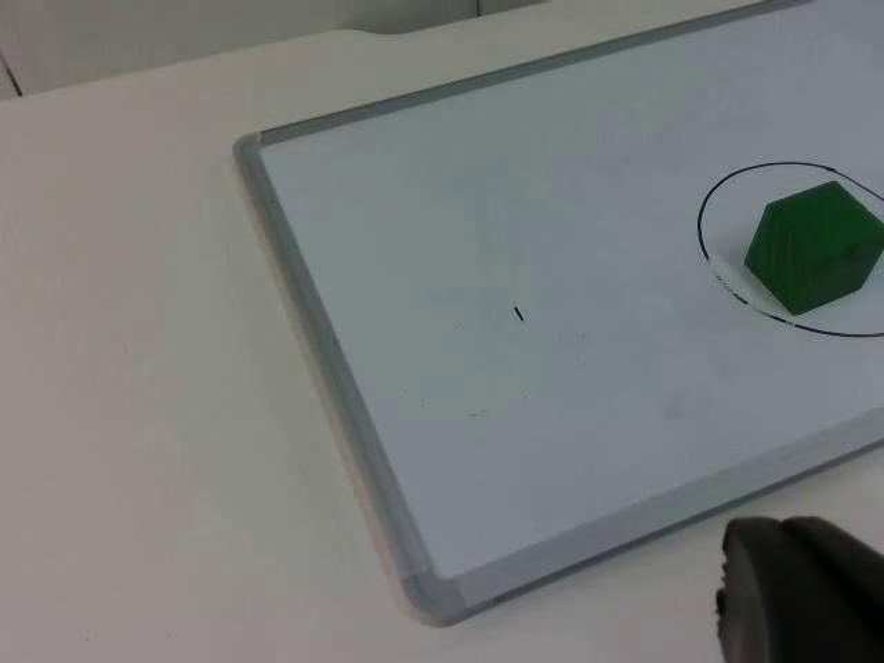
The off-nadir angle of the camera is 41 deg.
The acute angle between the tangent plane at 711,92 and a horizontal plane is 1 deg.
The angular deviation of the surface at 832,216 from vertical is 88 deg.
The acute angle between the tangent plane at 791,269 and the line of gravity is 3 deg.
